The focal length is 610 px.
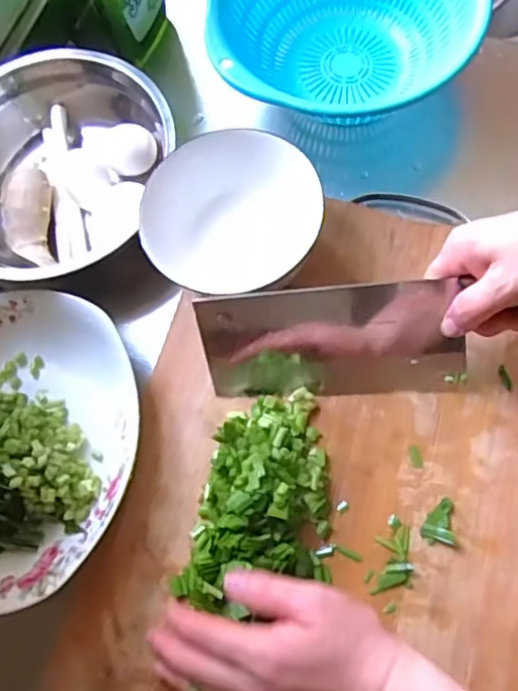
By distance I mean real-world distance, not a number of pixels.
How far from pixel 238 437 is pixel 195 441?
0.125 ft

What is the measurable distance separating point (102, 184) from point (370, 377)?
0.281 m

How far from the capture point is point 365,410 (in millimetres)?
452

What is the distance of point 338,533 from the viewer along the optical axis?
1.421 feet

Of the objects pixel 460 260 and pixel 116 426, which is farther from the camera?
pixel 116 426

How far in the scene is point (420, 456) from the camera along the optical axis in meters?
0.439

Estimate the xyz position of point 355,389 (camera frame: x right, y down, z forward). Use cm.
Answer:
(7.4, 3.2, 45.5)

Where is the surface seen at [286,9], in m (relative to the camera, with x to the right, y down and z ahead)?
(0.026, -0.314, 0.545)

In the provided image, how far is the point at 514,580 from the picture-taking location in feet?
1.335

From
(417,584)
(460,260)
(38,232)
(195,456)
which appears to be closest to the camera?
(460,260)

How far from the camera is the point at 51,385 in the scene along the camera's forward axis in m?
0.495

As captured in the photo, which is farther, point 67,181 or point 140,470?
point 67,181

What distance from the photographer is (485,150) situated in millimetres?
518

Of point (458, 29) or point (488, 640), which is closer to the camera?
point (488, 640)

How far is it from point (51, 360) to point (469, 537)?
0.342 metres

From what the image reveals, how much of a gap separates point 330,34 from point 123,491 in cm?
44.6

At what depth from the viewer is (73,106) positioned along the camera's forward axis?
21.88 inches

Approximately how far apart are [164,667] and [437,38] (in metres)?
0.529

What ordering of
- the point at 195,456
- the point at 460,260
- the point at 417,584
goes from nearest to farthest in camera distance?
the point at 460,260
the point at 417,584
the point at 195,456

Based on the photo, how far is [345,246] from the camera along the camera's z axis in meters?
0.487

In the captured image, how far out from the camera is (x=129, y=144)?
52.1cm

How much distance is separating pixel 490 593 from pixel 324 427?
15.6cm

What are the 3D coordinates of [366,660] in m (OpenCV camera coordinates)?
(0.063, 0.178, 0.355)
